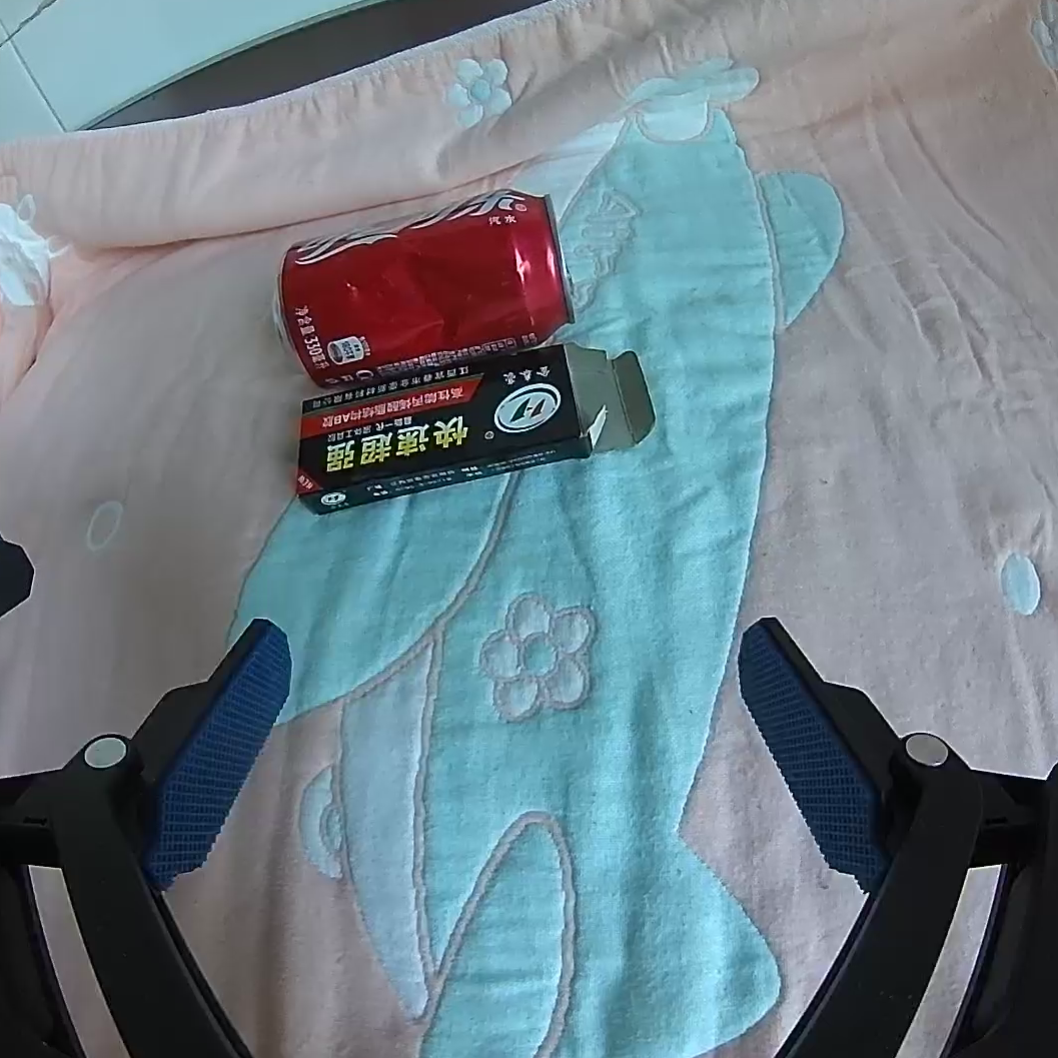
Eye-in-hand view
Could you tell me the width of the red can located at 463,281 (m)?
I'd estimate 0.056 metres.
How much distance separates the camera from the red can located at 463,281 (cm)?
The camera is 21.4 centimetres from the red can located at 463,281.
